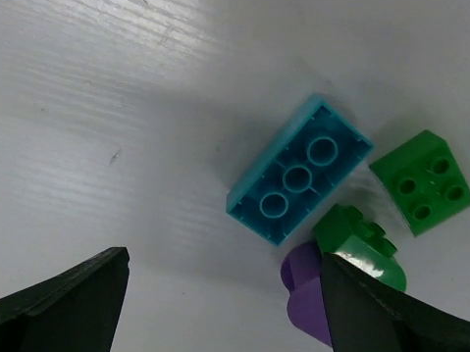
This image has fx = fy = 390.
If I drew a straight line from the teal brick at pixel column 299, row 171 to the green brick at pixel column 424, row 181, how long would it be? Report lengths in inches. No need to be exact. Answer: 2 in
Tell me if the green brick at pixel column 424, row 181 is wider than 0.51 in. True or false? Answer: true
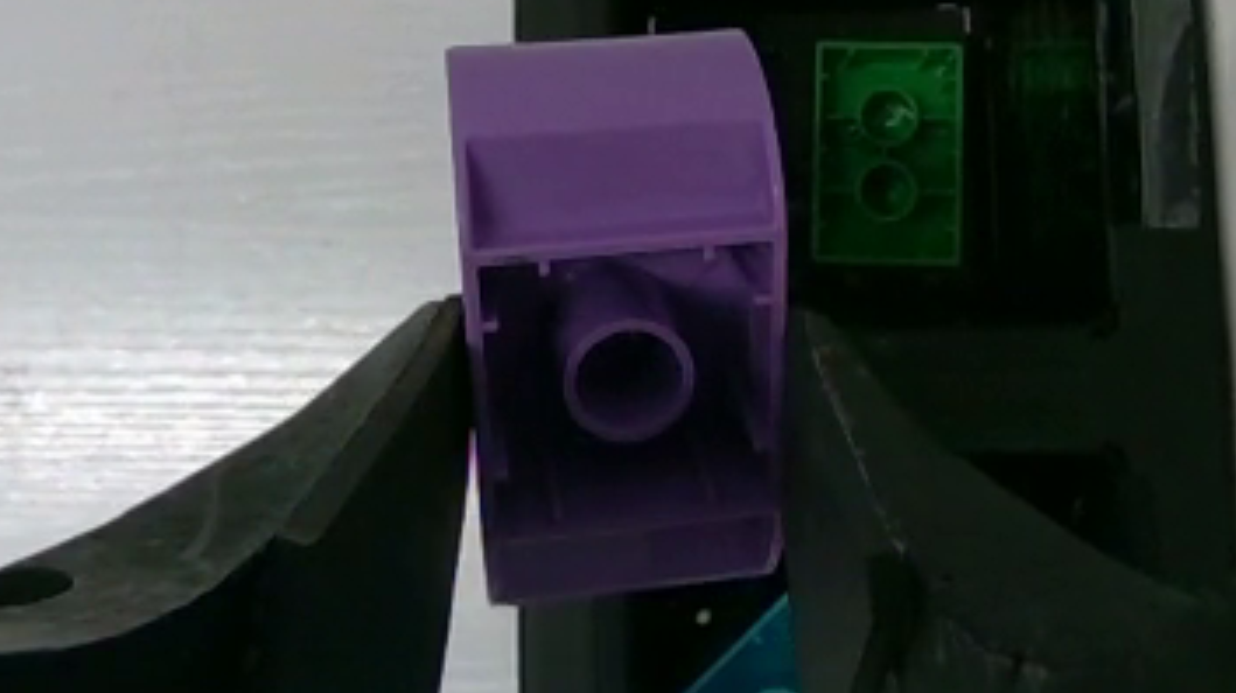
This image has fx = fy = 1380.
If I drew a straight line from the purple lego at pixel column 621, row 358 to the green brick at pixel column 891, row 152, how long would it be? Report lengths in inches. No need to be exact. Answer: 6 in
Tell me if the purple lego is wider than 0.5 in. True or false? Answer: true
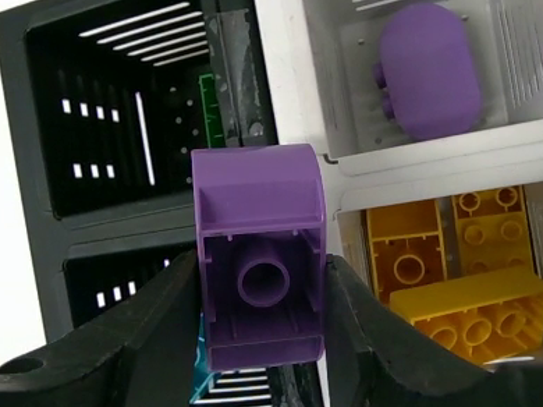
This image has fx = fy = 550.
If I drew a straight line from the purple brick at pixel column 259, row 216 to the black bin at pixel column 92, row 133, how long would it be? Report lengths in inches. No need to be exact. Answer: 6 in
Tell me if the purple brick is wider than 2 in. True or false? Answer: false
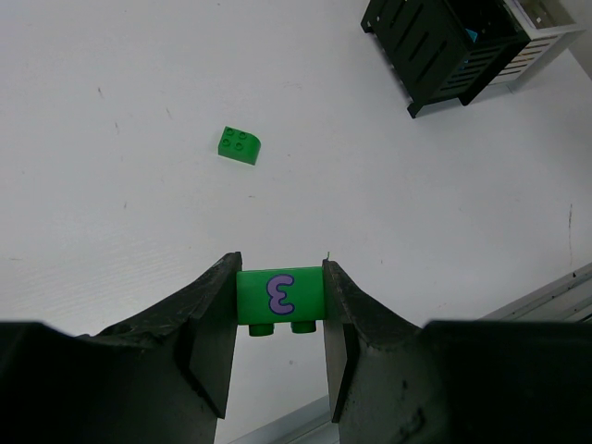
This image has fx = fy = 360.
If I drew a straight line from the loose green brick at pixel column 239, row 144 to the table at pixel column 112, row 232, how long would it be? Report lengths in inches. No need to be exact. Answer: 7 in
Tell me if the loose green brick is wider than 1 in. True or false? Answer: true
